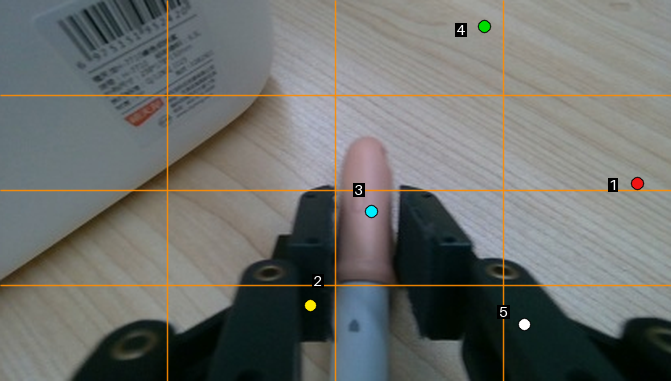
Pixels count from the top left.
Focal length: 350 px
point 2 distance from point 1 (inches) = 4.9
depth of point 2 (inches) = 2.9
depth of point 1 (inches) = 4.8
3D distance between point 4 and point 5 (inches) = 5.6
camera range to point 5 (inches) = 2.1
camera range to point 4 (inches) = 6.0
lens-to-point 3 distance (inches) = 3.5
